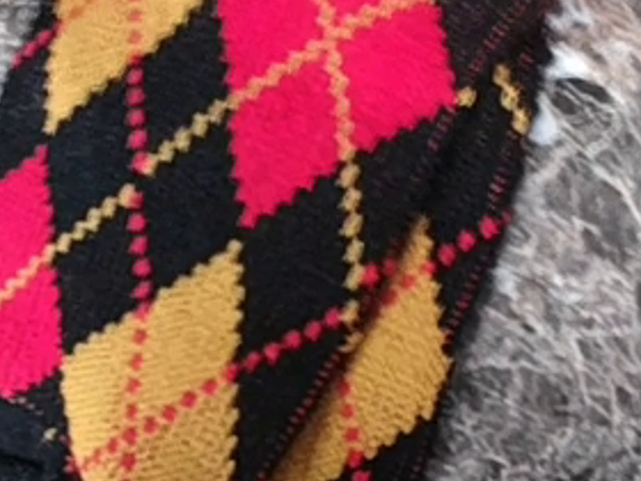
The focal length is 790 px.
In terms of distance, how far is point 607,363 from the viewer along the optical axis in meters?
0.110

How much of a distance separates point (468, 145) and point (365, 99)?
0.054 ft

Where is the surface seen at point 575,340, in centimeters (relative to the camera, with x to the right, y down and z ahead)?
(3.8, 1.4, 11.2)

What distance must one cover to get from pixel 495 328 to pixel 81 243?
6.6 centimetres

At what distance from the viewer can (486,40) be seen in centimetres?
10.6

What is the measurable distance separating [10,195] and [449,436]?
82 millimetres

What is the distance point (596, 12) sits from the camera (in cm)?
11.6

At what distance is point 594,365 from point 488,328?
0.017 meters

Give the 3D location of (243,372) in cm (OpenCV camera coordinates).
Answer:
(-1.1, 1.9, 11.1)

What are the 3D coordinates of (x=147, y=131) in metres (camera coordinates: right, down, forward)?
(-0.026, -0.017, 0.118)

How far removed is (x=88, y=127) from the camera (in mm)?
121

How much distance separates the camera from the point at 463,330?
0.116 m

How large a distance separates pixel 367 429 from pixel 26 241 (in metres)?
0.063

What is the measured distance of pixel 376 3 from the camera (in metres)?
0.107

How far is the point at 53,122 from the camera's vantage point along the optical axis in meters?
0.123

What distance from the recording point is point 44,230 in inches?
4.84

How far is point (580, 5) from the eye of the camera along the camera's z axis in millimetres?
117

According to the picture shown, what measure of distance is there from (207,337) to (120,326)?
15 millimetres
